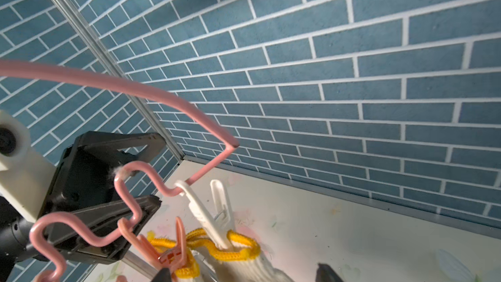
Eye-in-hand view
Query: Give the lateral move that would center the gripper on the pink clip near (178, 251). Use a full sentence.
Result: Centering the tool tip on the pink clip near (178, 251) calls for a sideways translation of 5 centimetres to the left.
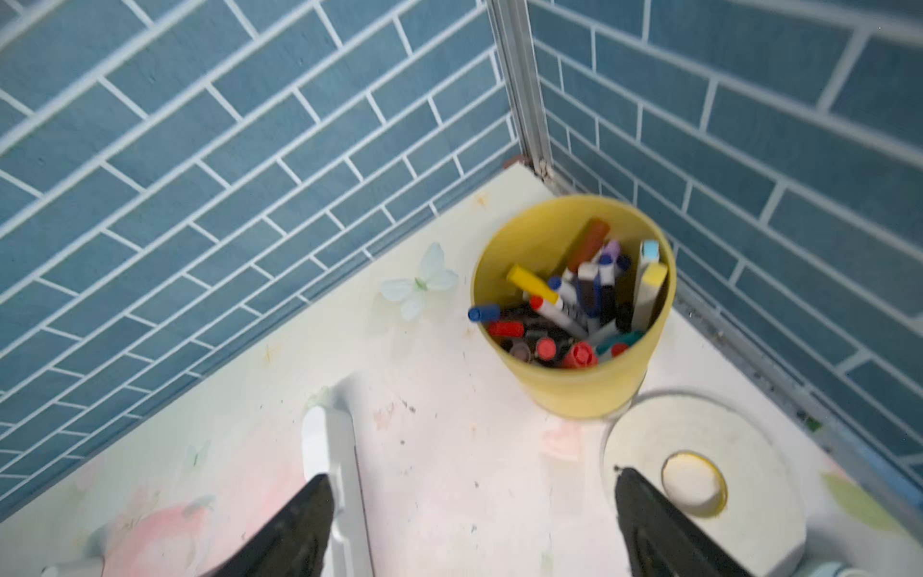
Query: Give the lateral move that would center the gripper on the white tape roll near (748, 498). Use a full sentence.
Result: Centering the tool tip on the white tape roll near (748, 498) calls for a sideways translation of 20 centimetres to the right.
